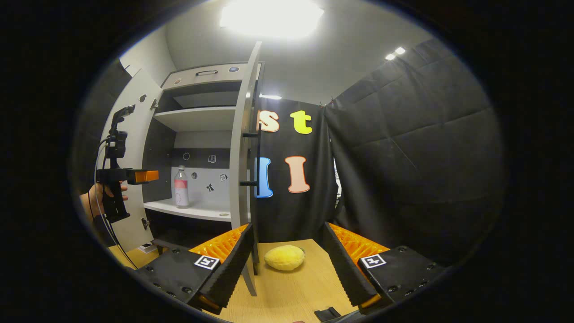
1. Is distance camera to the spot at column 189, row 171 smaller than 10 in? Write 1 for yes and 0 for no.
0
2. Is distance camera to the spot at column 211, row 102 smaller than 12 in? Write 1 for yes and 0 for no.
0
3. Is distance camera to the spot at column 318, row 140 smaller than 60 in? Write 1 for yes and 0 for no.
1
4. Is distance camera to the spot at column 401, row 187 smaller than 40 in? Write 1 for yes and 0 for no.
1
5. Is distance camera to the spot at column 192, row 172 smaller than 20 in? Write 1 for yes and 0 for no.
0
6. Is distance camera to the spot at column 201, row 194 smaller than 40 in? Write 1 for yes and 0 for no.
1
